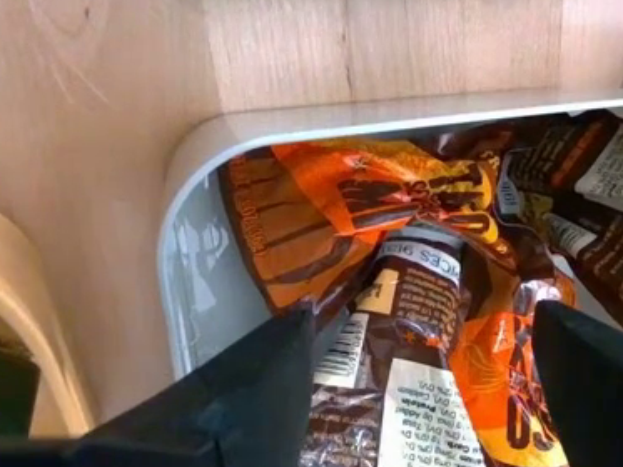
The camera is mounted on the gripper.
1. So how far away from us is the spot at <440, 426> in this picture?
About 0.171 metres from the camera.
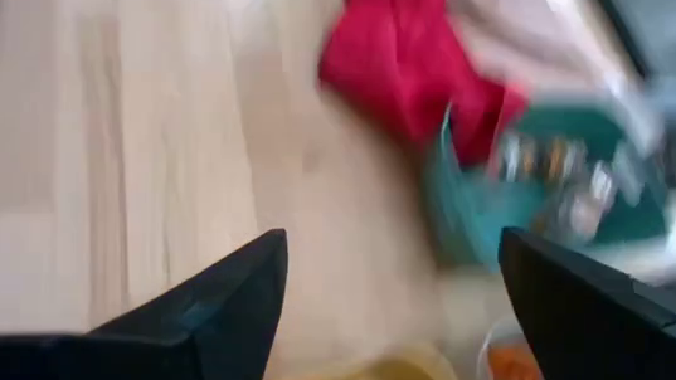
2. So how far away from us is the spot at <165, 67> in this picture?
About 0.354 metres from the camera.
